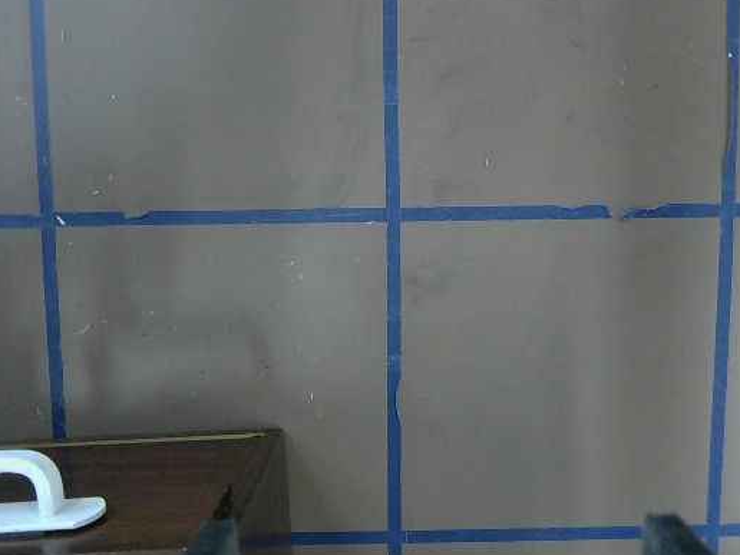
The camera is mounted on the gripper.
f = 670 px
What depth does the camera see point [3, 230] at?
0.474 metres
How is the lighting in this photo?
Dim and fairly even, with faint shadows
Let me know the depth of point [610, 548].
0.490 metres
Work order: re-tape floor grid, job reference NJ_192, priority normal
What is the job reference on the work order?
NJ_192
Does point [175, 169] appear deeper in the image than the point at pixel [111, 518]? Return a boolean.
true
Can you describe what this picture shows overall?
A flat, dull brown-grey surface is marked into a grid with strips of blue tape, and small pale scraps are scattered over it. In the lower left is part of a dark wooden piece of furniture or box with a white handle. Blurry grey gripper tips show at the bottom edge.
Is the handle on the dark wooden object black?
No, the handle is white.
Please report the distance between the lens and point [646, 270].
0.471 metres
